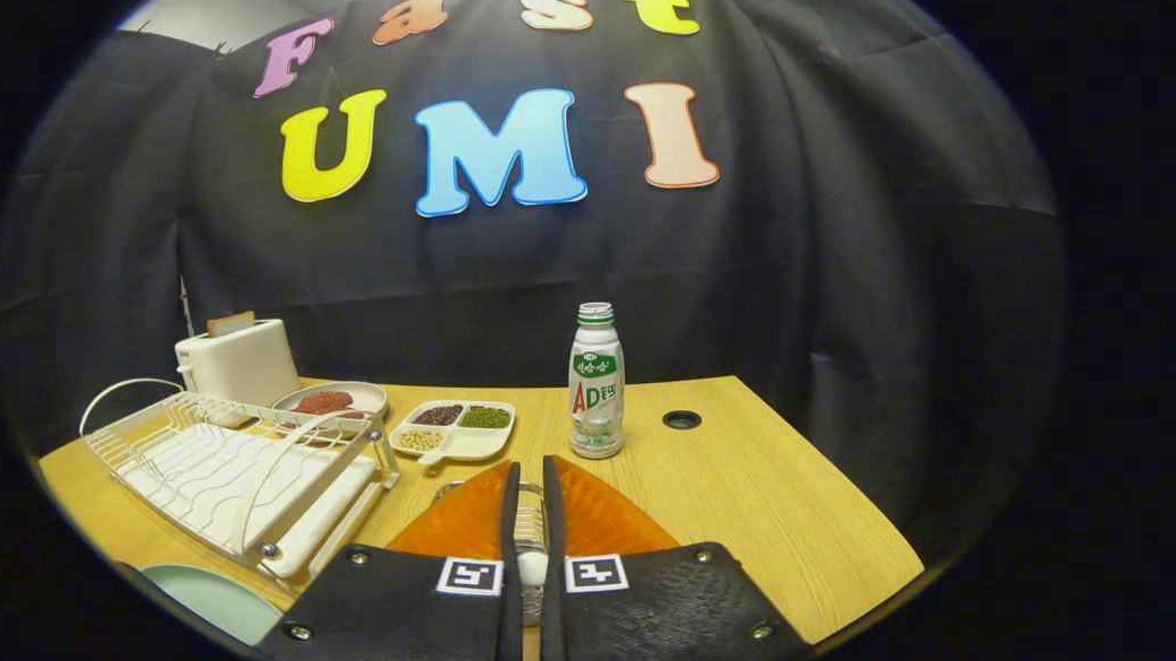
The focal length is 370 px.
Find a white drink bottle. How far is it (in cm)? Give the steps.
Pixel: (598, 380)
Endpoints: (568, 380), (625, 380)
Apparent size = 625 - 568 = 57 px
Actual size: about 5.8 cm
Depth = focal length * actual size / apparent size = 370 * 5.8 / 57 = 37.6 cm
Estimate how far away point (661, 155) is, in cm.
65.2
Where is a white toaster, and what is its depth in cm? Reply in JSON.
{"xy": [237, 359], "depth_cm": 44.3}
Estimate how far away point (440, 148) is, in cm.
67.8
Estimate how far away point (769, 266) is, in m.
0.664
